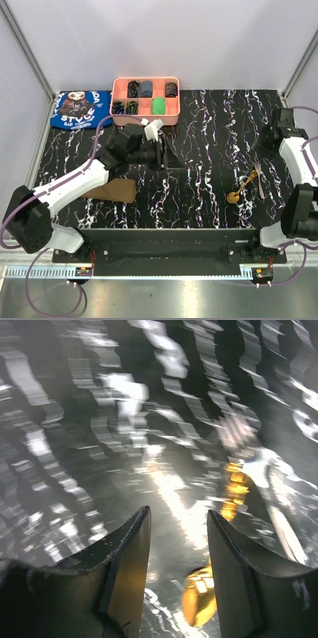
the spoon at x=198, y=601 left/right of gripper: Right.
